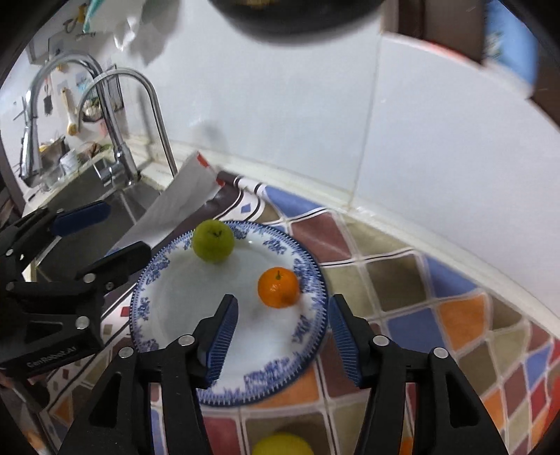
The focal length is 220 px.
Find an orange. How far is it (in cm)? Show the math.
Pixel: (279, 288)
Edge pixels: (257, 289), (299, 286)
Size in the image = √((299 - 257)² + (289 - 286)²) = 42 px
Real size ≈ 4.0 cm
Distance = focal length · real size / size in the image = 220 · 4.0 / 42 = 21.0 cm
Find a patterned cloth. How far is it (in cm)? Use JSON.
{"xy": [438, 315], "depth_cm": 19.6}
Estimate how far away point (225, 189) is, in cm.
32.9
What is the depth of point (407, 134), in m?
0.159
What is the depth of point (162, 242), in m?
0.275
